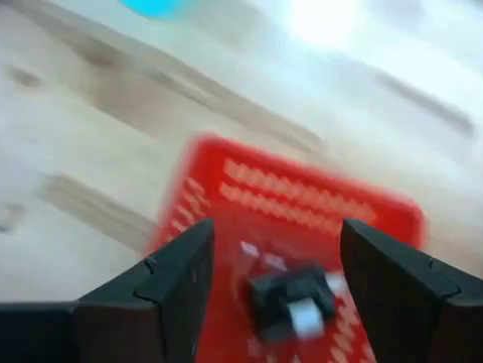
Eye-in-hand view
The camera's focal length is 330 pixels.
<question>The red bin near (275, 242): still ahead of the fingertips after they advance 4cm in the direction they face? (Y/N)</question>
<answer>Y</answer>
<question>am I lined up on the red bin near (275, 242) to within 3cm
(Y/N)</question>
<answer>N</answer>
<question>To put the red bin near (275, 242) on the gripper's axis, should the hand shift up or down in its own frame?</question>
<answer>down</answer>
